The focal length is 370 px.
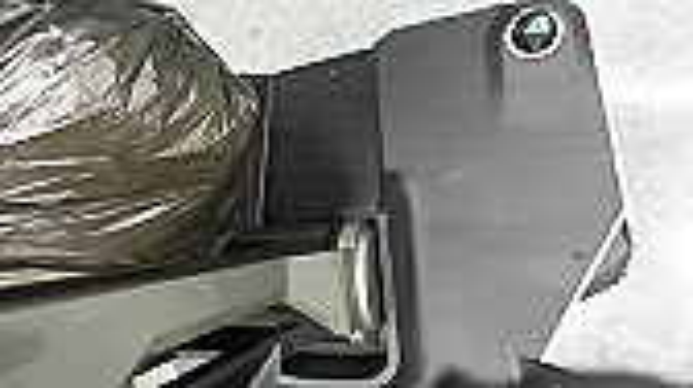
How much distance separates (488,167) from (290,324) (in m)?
0.25

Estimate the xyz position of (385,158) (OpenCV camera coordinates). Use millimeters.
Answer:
(45, -40, 425)

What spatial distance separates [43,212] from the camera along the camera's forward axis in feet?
0.74

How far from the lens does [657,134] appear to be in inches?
22.43

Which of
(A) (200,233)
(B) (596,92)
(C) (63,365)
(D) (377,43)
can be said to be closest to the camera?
(C) (63,365)

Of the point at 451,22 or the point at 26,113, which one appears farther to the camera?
the point at 451,22

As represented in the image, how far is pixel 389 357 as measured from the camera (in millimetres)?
370

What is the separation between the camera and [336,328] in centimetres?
31.9

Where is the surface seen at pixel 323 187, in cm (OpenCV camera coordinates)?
(-2.9, -0.8, 49.8)

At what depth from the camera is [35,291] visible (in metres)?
0.16

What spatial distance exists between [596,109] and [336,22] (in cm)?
54.8

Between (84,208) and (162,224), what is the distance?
0.05 m

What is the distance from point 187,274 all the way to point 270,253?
0.07 m

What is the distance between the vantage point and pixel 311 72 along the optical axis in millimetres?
553

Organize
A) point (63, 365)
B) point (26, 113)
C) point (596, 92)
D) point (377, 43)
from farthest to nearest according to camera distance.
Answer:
point (377, 43) > point (596, 92) > point (26, 113) > point (63, 365)

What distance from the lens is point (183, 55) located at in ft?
0.87

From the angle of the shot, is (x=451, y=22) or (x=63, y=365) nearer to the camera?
(x=63, y=365)

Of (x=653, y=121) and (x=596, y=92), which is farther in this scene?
(x=653, y=121)

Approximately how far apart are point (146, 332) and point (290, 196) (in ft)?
1.12

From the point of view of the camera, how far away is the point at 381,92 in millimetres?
446

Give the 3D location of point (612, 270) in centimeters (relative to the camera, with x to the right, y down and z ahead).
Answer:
(25.1, 7.2, 35.1)

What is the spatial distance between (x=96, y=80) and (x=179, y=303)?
146 millimetres

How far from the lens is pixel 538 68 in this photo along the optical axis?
384 mm
